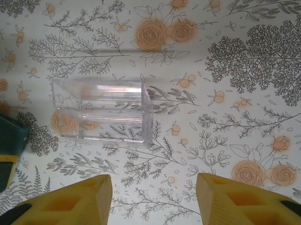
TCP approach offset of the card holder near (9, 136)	15 centimetres
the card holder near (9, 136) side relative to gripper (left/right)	left
